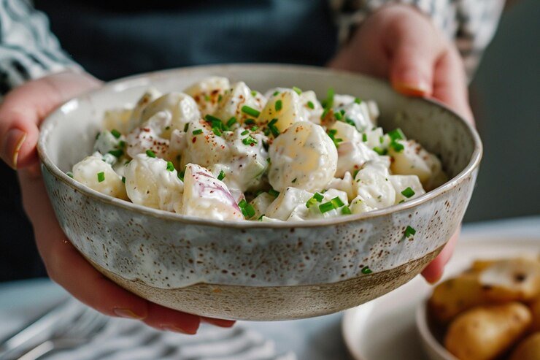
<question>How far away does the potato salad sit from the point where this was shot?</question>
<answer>Around 44.2 cm.</answer>
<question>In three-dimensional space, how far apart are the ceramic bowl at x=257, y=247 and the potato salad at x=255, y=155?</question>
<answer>Around 7.4 cm.</answer>
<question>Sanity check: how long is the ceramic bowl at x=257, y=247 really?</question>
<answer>Around 17.4 cm.</answer>
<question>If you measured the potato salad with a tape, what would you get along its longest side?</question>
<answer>Around 17.4 cm.</answer>
